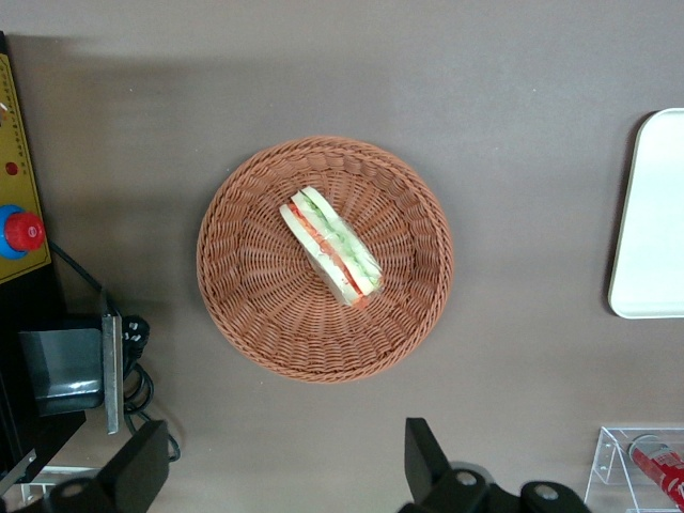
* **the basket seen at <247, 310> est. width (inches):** 11.4
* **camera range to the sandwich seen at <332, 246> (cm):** 42.3
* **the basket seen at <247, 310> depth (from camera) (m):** 0.521
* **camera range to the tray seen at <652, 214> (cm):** 52.0
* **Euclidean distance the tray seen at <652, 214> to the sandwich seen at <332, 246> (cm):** 41.5
